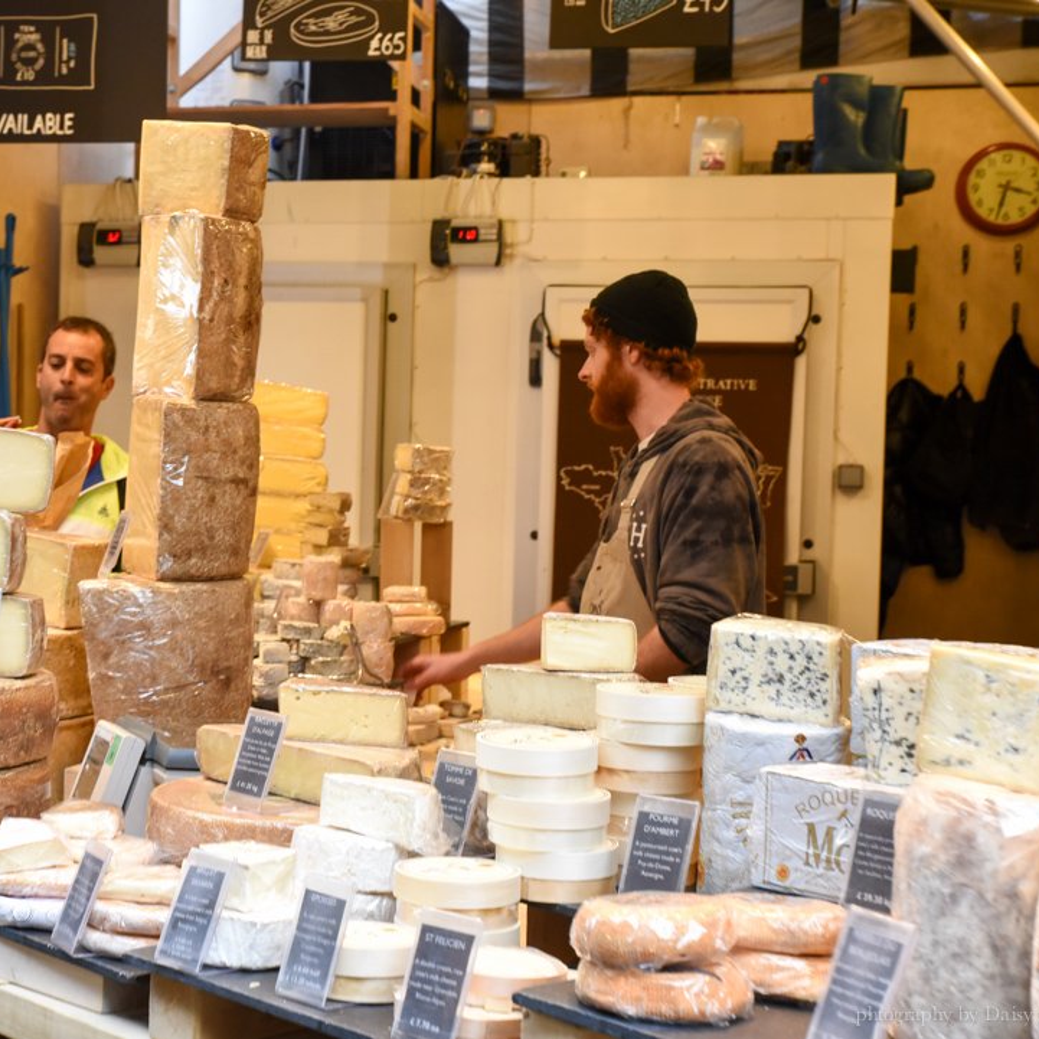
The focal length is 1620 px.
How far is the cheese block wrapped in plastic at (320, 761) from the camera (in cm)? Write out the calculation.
Opposite edges: (195, 748), (423, 779)
Real size ≈ 32.2 cm
Apparent size = √((423 - 195)² + (779 - 748)²) = 230 px
Depth = focal length · real size / apparent size = 1620 · 32.2 / 230 = 226.8 cm
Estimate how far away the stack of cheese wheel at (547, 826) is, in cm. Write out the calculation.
Opposite edges: (547, 726), (547, 904)
Real size ≈ 20.9 cm
Apparent size = 904 - 726 = 178 px
Depth = focal length · real size / apparent size = 1620 · 20.9 / 178 = 190.2 cm
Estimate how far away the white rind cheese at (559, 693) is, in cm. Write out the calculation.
Opposite edges: (486, 666), (636, 680)
Real size ≈ 21.3 cm
Apparent size = √((636 - 486)² + (680 - 666)²) = 151 px
Depth = focal length · real size / apparent size = 1620 · 21.3 / 151 = 228.5 cm
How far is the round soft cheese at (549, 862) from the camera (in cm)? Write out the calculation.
Opposite edges: (497, 859), (618, 854)
Real size ≈ 14.3 cm
Apparent size = √((618 - 497)² + (859 - 854)²) = 121 px
Depth = focal length · real size / apparent size = 1620 · 14.3 / 121 = 191.5 cm
